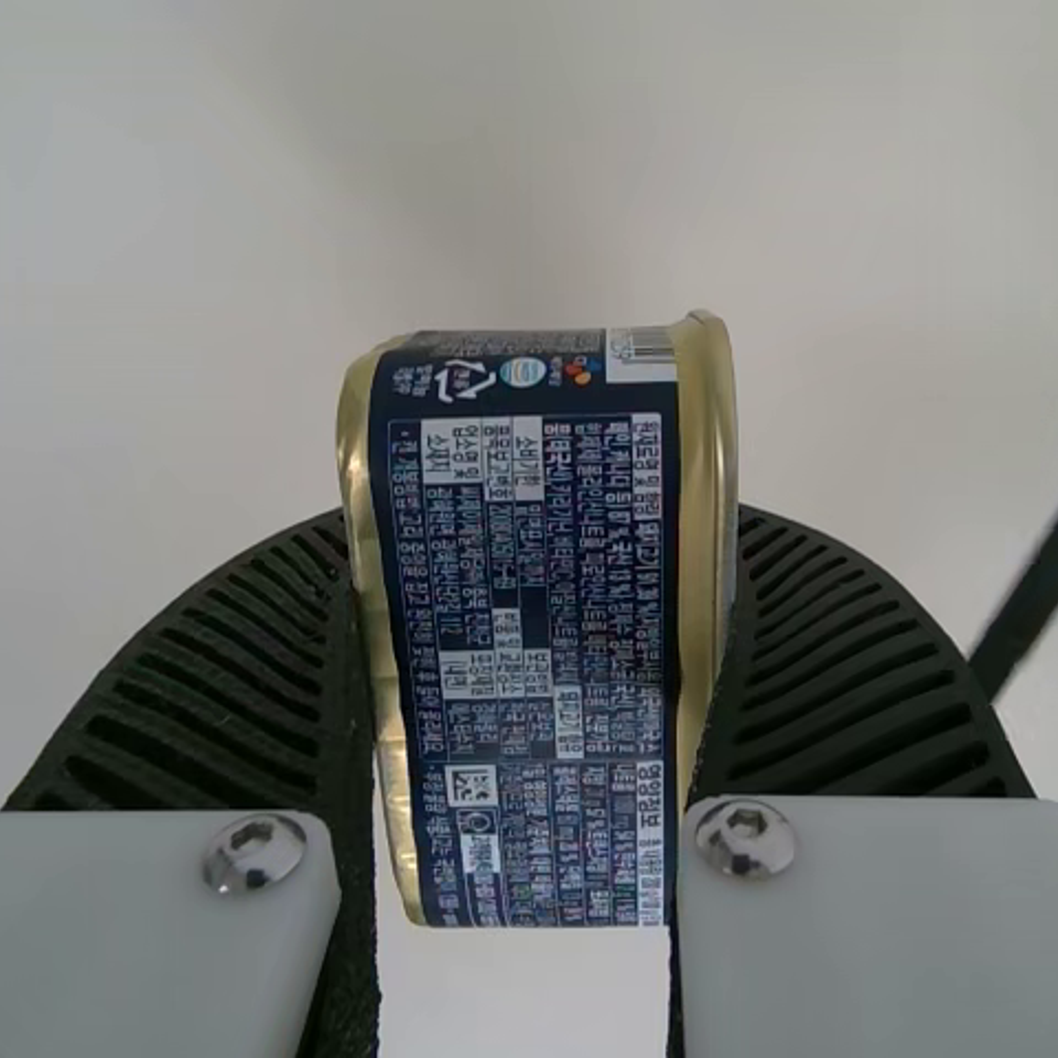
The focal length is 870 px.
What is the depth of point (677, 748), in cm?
10.8
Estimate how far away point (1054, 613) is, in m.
0.299
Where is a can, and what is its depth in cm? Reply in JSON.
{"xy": [525, 472], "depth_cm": 9.9}
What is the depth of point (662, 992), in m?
0.287
